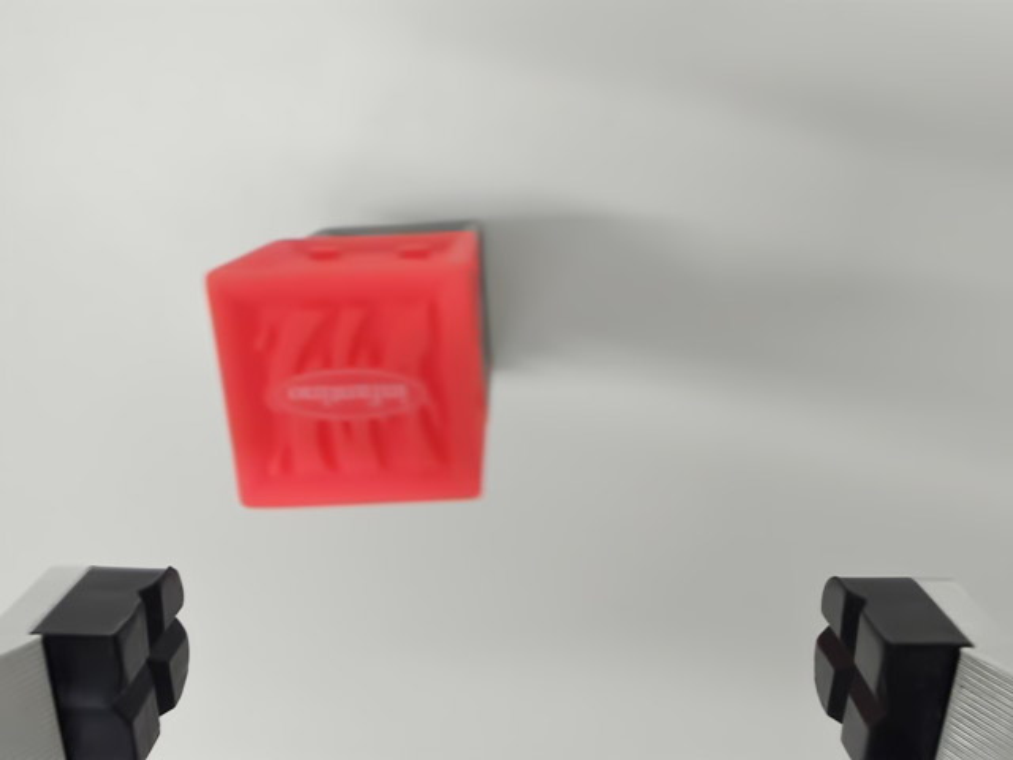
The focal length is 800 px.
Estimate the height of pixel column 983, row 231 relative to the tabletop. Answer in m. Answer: 0.000 m.
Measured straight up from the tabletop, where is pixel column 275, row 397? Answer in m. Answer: 0.106 m.
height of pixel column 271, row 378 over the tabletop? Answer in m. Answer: 0.106 m.
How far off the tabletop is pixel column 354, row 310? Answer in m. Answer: 0.105 m.
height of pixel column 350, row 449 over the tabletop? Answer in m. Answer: 0.106 m.
